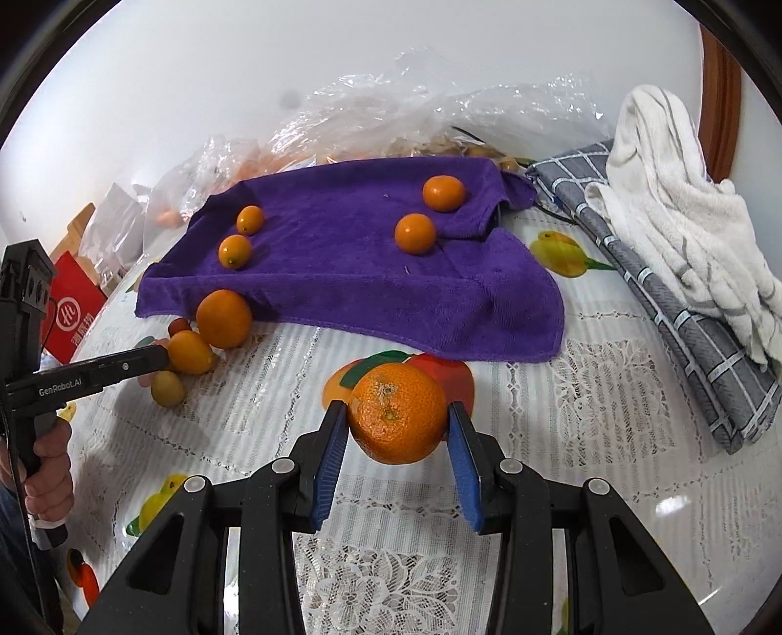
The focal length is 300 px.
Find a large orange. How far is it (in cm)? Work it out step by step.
Pixel: (397, 411)
Edges: (348, 413), (446, 413)
Size in pixels = 446 - 348 = 98 px
Real size ≈ 3.6 cm
Depth = focal length × real size / size in pixels = 300 × 3.6 / 98 = 11.0 cm
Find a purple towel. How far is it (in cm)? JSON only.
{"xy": [327, 263], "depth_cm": 23.6}
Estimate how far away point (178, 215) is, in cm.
36.9
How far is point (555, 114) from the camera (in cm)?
21.9
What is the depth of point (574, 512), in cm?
6.0
